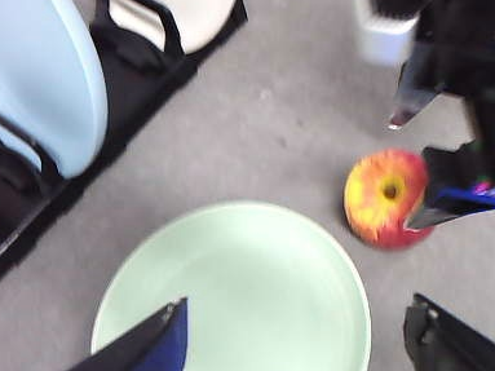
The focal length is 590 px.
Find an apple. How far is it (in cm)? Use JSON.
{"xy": [385, 186], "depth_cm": 41.6}
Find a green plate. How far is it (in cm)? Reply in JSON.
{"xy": [279, 313], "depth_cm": 44.6}
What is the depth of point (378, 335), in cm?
43.0
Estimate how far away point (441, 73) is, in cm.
30.7
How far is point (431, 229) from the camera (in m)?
0.432
